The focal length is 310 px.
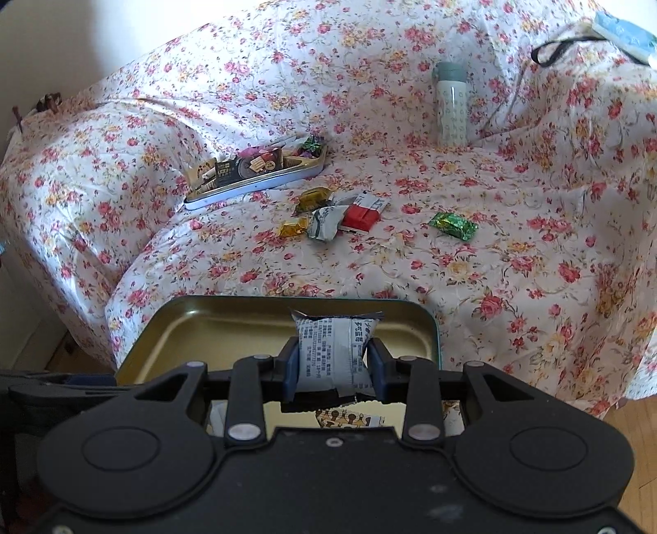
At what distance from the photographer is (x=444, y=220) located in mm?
341

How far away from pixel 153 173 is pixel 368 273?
0.526m

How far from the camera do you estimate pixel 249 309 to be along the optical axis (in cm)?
31.8

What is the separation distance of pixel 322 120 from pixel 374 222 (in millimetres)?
382

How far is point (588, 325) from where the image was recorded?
23.6 cm

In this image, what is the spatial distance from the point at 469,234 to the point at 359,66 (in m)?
0.419

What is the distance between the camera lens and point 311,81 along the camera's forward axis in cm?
54.5

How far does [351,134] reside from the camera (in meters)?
0.663

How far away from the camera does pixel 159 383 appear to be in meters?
0.072

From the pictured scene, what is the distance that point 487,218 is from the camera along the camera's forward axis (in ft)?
1.145

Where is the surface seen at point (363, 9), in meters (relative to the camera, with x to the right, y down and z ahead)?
(0.050, -0.497, 0.428)

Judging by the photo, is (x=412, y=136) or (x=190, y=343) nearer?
(x=190, y=343)

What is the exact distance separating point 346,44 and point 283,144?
0.853 feet

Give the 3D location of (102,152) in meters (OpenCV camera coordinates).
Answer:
(-0.479, -0.239, 0.455)

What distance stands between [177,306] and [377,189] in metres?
0.335

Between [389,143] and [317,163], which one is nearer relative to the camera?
[317,163]

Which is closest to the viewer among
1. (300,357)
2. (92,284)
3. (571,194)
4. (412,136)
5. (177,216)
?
(300,357)

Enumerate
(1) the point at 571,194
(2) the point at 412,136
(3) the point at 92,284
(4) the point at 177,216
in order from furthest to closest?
1. (2) the point at 412,136
2. (4) the point at 177,216
3. (3) the point at 92,284
4. (1) the point at 571,194

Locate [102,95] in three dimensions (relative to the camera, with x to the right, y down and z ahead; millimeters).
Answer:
(-635, -472, 544)

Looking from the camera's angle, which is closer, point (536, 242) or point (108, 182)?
point (536, 242)

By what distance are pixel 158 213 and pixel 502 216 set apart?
0.662m

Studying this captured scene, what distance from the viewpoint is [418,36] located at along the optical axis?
1.442 ft

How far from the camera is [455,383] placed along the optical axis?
0.083 meters
